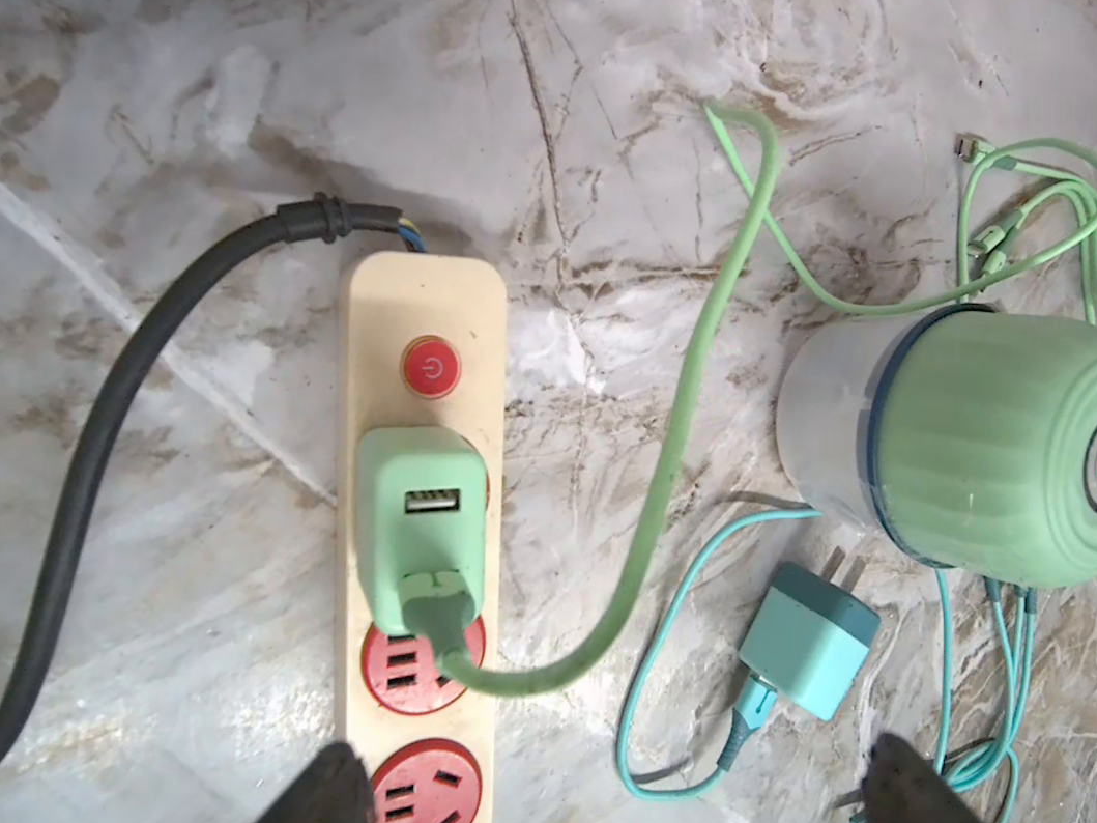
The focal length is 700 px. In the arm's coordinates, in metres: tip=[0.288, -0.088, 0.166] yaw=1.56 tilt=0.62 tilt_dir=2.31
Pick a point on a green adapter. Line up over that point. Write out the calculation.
Green adapter: at (425, 480)
Where the gripper would land: (471, 596)
Error right in the image ≈ -0.007 m
Error up in the image ≈ 0.024 m
Image right, in the arm's axes = (cos(yaw), sin(yaw)) = (cos(1.56), sin(1.56)) = (0.011, 1.000)
Image up, in the arm's axes = (-sin(yaw), cos(yaw)) = (-1.000, 0.011)
Move = error right · image right + error up · image up = -0.007 · (0.011, 1.000) + 0.024 · (-1.000, 0.011) = (-0.024, -0.007) m
Goal = tip + move = (0.288, -0.088) + (-0.024, -0.007) = (0.264, -0.095) m
Length of the move = √((-0.024)² + (-0.007)²) = 0.025 m
Lined up to begin with (within 0.02 m)? 0.025 ≥ 0.02, so no
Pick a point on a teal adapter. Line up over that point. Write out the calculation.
Teal adapter: at (811, 635)
Where the gripper would land: (471, 596)
Error right in the image ≈ 0.150 m
Error up in the image ≈ -0.056 m
Image right, in the arm's axes = (cos(yaw), sin(yaw)) = (cos(1.56), sin(1.56)) = (0.011, 1.000)
Image up, in the arm's axes = (-sin(yaw), cos(yaw)) = (-1.000, 0.011)
Move = error right · image right + error up · image up = 0.150 · (0.011, 1.000) + (-0.056) · (-1.000, 0.011) = (0.058, 0.149) m
Goal = tip + move = (0.288, -0.088) + (0.058, 0.149) = (0.346, 0.061) m
Length of the move = √(0.058² + 0.149²) = 0.160 m
Lined up to begin with (within 0.02 m)? 0.160 ≥ 0.02, so no
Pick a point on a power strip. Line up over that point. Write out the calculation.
Power strip: at (425, 304)
Where the gripper would land: (471, 596)
Error right in the image ≈ 0.003 m
Error up in the image ≈ 0.063 m
Image right, in the arm's axes = (cos(yaw), sin(yaw)) = (cos(1.56), sin(1.56)) = (0.011, 1.000)
Image up, in the arm's axes = (-sin(yaw), cos(yaw)) = (-1.000, 0.011)
Move = error right · image right + error up · image up = 0.003 · (0.011, 1.000) + 0.063 · (-1.000, 0.011) = (-0.063, 0.004) m
Goal = tip + move = (0.288, -0.088) + (-0.063, 0.004) = (0.225, -0.084) m
Length of the move = √((-0.063)² + 0.004²) = 0.063 m
Lined up to begin with (within 0.02 m)? 0.063 ≥ 0.02, so no
